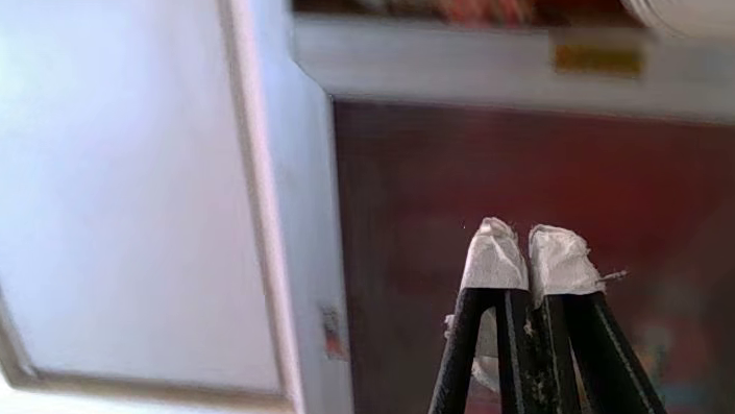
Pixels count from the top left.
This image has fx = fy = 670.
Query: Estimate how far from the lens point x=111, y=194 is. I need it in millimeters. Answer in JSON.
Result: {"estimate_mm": 1173}
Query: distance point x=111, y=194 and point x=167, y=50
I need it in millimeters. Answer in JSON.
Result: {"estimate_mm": 287}
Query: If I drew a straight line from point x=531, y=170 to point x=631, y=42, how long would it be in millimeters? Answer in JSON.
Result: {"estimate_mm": 170}
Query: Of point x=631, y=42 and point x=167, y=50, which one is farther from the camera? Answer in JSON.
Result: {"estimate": "point x=167, y=50"}
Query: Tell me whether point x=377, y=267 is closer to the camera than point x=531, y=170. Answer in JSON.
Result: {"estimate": false}
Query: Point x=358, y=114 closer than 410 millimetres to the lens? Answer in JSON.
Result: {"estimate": false}
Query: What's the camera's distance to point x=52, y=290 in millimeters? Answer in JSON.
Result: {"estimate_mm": 1322}
